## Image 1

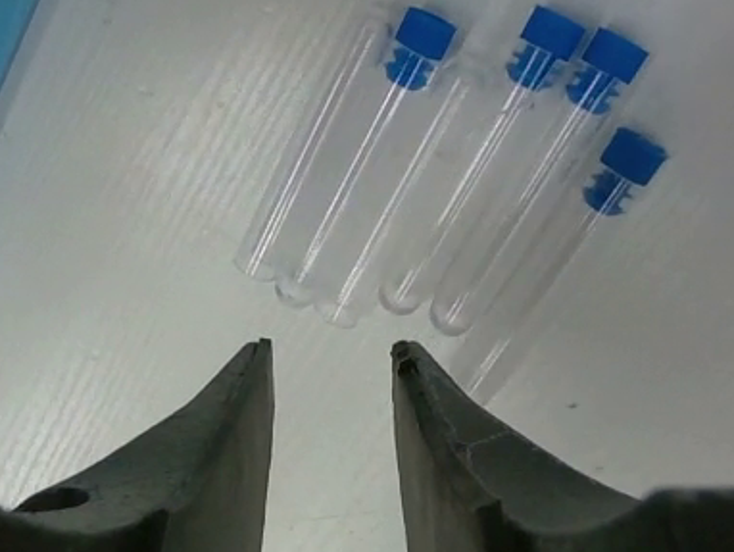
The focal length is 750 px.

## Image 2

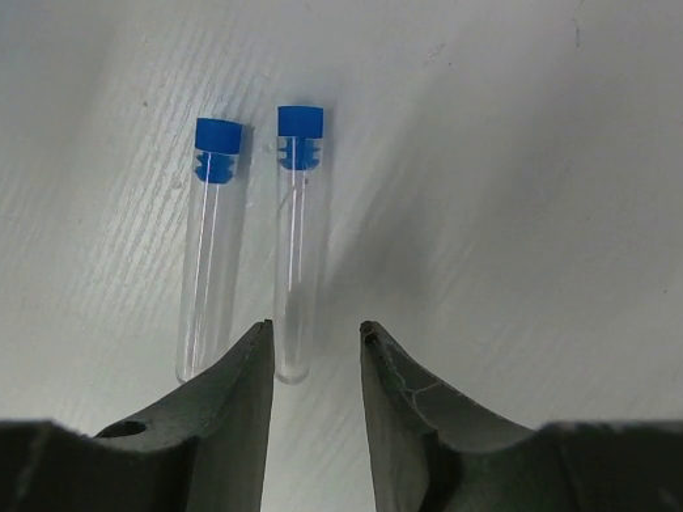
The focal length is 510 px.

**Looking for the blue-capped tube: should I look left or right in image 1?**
right

